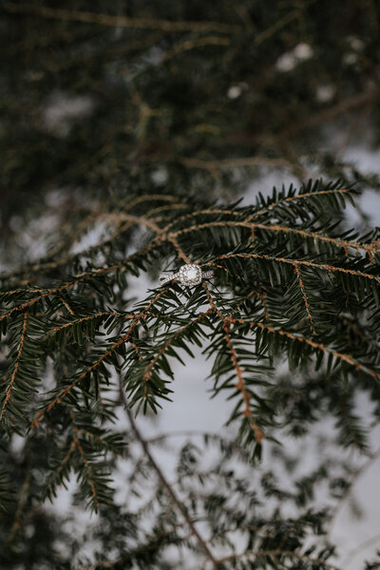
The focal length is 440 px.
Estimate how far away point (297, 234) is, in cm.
17.3
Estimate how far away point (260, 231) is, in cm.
18.4
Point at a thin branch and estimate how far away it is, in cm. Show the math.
Position in the image: (164, 481)
Opposite edges: (119, 376), (216, 568)
Apparent span = sqrt((216 - 119)**2 + (568 - 376)**2) = 215 px
True span ~ 10.5 cm
Depth = focal length * true span / apparent span = 440 * 10.5 / 215 = 21.5 cm
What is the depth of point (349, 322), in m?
0.197
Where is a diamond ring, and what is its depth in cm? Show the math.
Position in the image: (186, 275)
Opposite edges: (159, 278), (213, 273)
Apparent span = sqrt((213 - 159)**2 + (278 - 273)**2) = 54 px
True span ~ 1.9 cm
Depth = focal length * true span / apparent span = 440 * 1.9 / 54 = 15.5 cm
